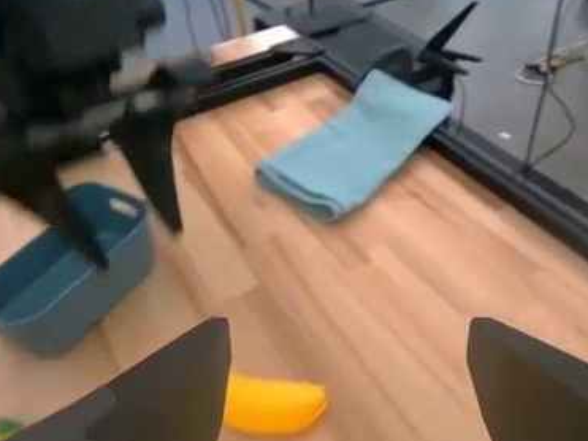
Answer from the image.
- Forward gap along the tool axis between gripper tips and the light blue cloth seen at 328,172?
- About 17.2 in.
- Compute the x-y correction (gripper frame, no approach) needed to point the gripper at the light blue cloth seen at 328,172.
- Right 0.4 in, then down 2.4 in.
